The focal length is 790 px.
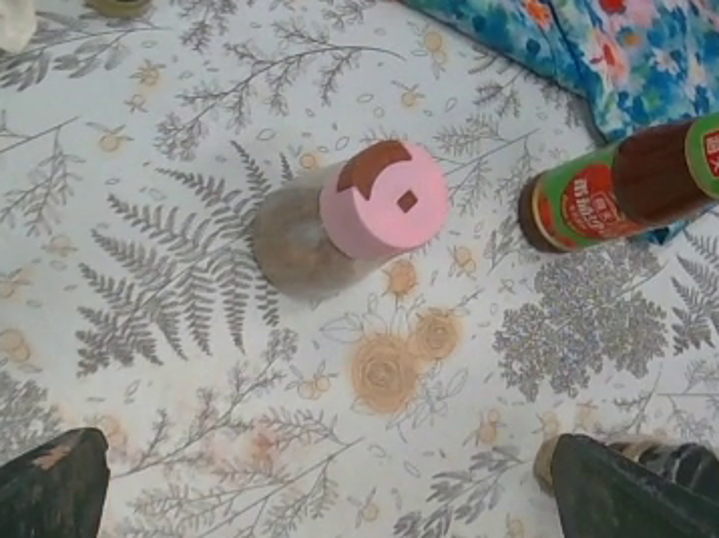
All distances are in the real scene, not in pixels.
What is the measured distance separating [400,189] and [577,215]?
0.157 m

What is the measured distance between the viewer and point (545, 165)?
51.5 centimetres

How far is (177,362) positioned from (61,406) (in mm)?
59

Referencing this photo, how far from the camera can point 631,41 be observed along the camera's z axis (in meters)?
0.527

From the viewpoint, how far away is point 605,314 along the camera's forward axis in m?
0.518

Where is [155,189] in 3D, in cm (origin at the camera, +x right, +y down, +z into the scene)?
(-10.2, -3.9, 39.9)

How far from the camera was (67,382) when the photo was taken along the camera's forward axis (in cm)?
36.4

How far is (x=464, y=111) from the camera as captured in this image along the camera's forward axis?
492mm

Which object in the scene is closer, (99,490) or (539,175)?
(99,490)

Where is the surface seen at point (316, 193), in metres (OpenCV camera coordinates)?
(-0.020, -0.033, 0.362)

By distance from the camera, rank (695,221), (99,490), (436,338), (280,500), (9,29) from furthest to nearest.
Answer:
1. (695,221)
2. (436,338)
3. (280,500)
4. (9,29)
5. (99,490)

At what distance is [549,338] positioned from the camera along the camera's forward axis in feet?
1.623

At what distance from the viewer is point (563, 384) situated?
494 millimetres

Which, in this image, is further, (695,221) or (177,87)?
(695,221)

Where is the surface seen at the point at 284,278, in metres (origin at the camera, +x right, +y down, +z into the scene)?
(-0.039, 0.005, 0.404)

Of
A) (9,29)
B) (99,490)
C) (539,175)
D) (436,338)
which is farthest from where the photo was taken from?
(539,175)

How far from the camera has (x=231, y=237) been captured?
413mm

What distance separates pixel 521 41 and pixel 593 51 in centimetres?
5.2

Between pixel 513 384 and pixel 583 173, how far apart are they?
0.130 meters

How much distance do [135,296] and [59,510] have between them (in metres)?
0.272

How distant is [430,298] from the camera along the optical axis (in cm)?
46.1

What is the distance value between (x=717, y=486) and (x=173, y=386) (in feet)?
0.928

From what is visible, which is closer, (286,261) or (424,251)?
(286,261)
